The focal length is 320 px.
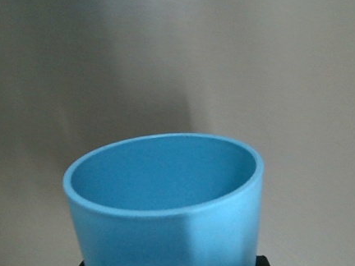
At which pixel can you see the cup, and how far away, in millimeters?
[167, 238], 105 millimeters

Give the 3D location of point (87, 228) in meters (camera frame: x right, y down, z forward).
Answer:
(-0.032, 0.034, 0.113)

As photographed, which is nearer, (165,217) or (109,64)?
(165,217)

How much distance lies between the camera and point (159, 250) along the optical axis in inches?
4.17

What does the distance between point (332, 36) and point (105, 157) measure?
0.179m

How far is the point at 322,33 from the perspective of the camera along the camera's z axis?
0.736 ft

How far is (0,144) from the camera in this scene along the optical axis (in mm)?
207

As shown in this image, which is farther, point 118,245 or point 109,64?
point 109,64

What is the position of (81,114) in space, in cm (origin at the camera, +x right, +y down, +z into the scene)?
(-6.2, -1.2, 21.2)

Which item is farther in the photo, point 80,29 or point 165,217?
point 80,29

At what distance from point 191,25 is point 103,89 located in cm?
7.3

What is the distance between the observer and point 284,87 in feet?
0.731

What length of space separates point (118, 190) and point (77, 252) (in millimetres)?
78

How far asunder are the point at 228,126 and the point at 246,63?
0.149 ft

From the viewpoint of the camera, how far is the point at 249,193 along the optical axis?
116mm

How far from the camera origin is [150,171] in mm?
168

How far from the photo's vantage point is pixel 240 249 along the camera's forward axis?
0.118 m

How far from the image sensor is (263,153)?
8.69 inches
